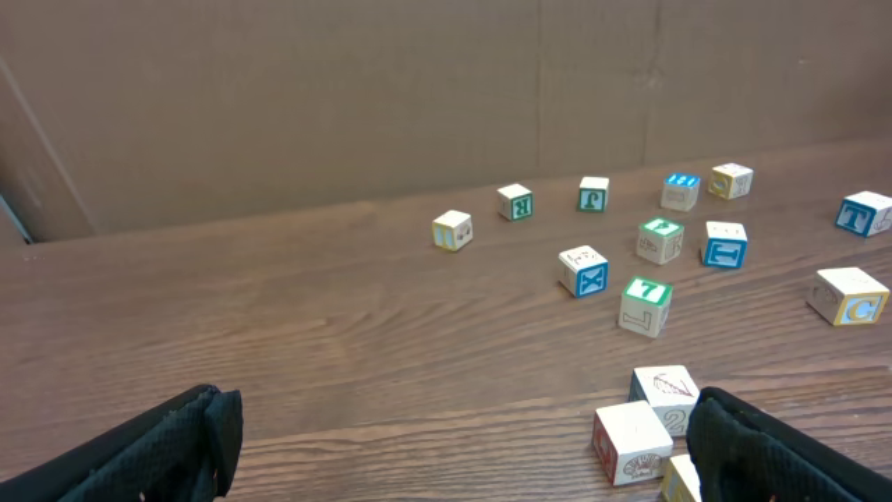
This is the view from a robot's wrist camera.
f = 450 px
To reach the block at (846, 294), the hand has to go right.
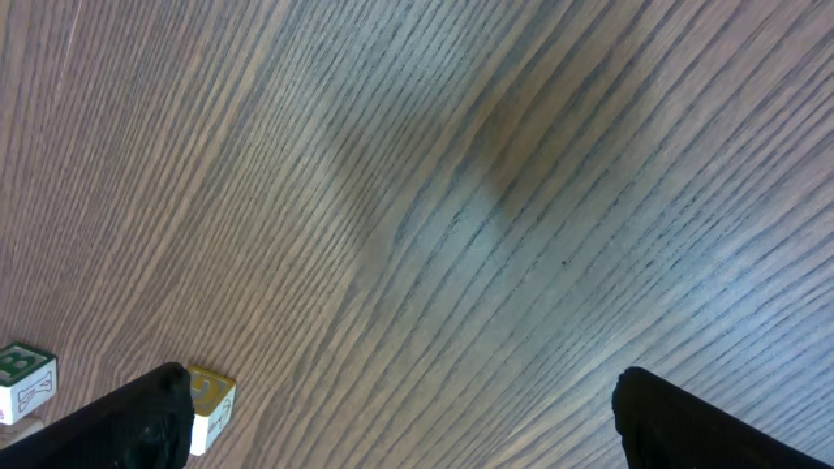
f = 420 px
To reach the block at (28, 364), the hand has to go left.
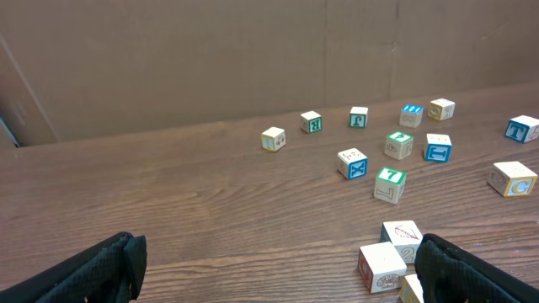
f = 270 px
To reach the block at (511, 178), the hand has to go right.
